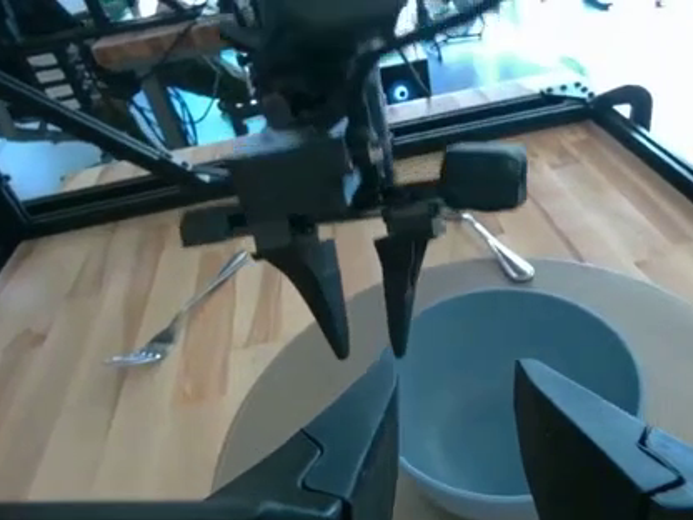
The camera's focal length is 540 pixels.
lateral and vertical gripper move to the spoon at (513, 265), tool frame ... right: 7 cm, down: 9 cm
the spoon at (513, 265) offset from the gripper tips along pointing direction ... 36 cm
